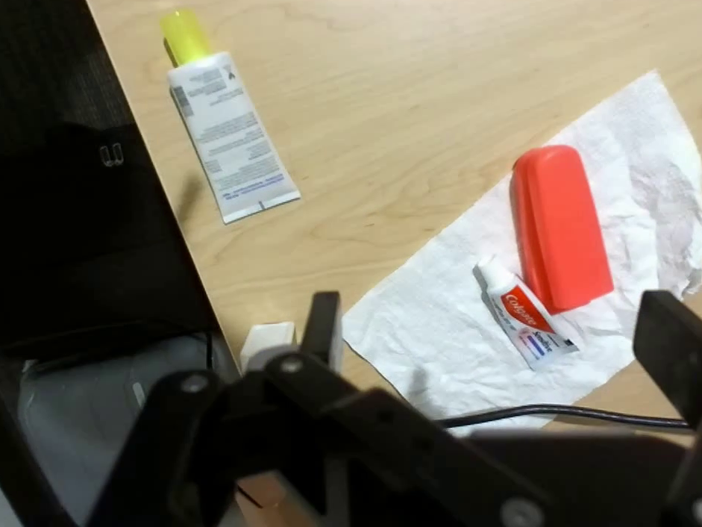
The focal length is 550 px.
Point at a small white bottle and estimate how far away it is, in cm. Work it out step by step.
Location: (252, 184)
Edges: (185, 125), (249, 99)
Size in the image = √((249 − 185)² + (125 − 99)²) = 69 px
Actual size ≈ 4.2 cm
Depth = focal length × actual size / size in the image = 550 × 4.2 / 69 = 33.5 cm
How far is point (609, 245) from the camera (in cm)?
39.8
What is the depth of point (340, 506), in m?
0.100
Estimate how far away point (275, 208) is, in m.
0.369
